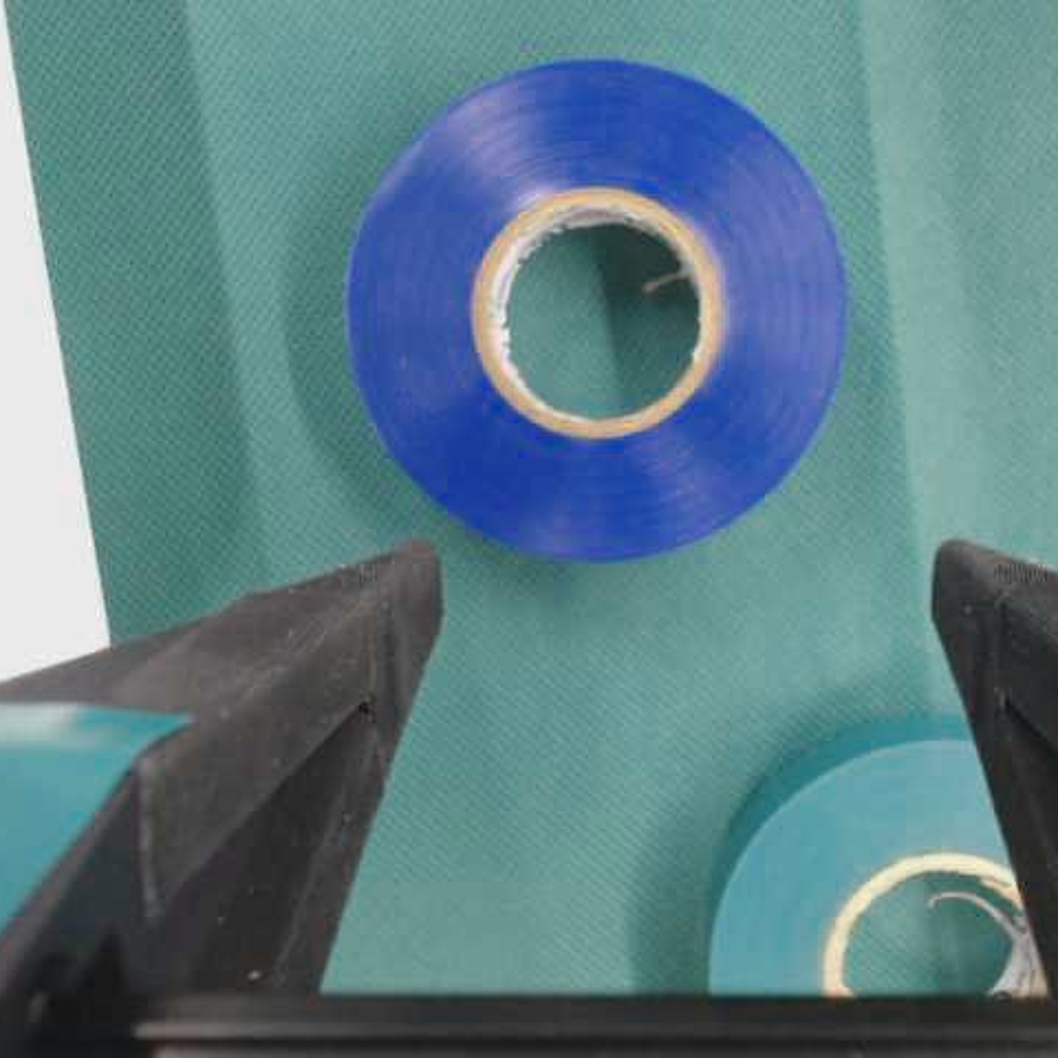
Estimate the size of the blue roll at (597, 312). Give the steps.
Real span ≈ 7.3 cm
Edge pixels: (597, 62), (597, 558)
Span in pixels = 558 − 62 = 496 px
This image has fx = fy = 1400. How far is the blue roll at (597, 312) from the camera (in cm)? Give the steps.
Distance from the camera = focal length × real span / span in pixels = 1400 × 7.3 / 496 = 20.6 cm
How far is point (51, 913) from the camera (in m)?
0.090
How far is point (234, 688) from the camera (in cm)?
11.3
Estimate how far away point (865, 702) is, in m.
0.230
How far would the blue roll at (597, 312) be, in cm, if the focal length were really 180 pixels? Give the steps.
Distance from the camera = focal length × real span / span in pixels = 180 × 7.3 / 496 = 2.6 cm
